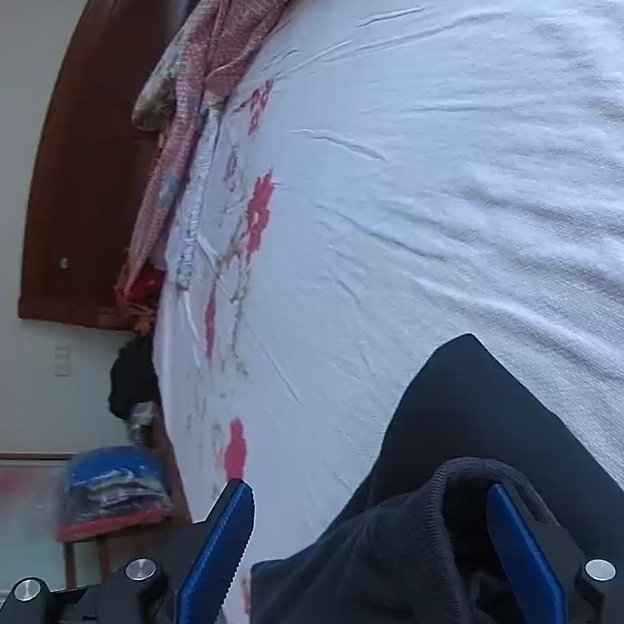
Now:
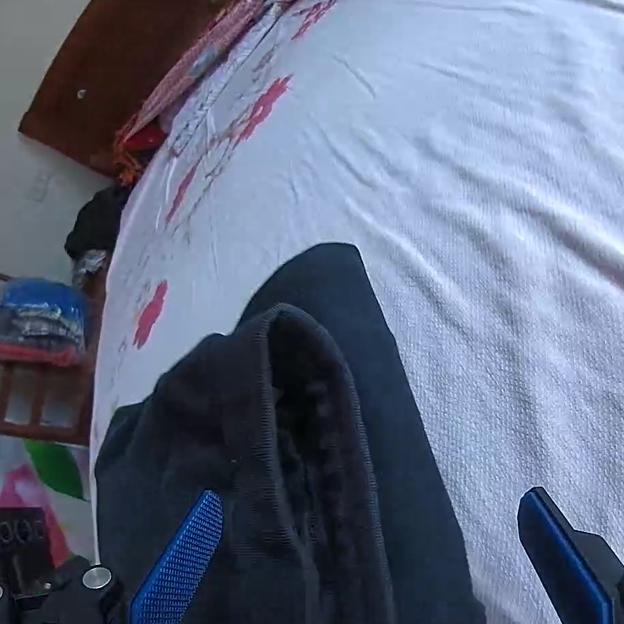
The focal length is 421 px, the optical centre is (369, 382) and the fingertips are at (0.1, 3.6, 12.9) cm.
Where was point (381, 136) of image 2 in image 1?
[419, 200]
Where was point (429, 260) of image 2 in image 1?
[552, 318]
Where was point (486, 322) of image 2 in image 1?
out of view
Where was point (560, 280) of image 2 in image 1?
out of view
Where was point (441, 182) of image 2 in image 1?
[520, 228]
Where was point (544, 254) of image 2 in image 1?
out of view
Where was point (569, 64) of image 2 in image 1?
[578, 55]
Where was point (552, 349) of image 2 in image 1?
out of view
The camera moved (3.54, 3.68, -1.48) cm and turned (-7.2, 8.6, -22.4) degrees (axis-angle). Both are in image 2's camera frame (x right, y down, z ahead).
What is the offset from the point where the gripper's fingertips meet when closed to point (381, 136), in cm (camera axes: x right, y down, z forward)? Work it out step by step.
Same point in image 1: (419, 200)
Lens distortion: too large to triangulate
Depth by eye ≈ 25.2 cm
Right of the camera ≈ 0.8 cm
Down from the camera ≈ -16.8 cm
From the fingertips = (right, down, depth) − fingertips = (0.8, -16.8, 25.2) − (0.1, 3.6, 12.9) = (0.7, -20.4, 12.3) cm
Would the fingertips close on that exact spot? no
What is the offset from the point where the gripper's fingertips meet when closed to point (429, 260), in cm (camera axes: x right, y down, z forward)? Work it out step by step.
Same point in image 1: (552, 318)
Lens distortion: too large to triangulate
Depth by eye ≈ 19.6 cm
Right of the camera ≈ 2.9 cm
Down from the camera ≈ -5.9 cm
From the fingertips = (right, down, depth) − fingertips = (2.9, -5.9, 19.6) − (0.1, 3.6, 12.9) = (2.8, -9.5, 6.7) cm
Would the fingertips close on that exact spot? no
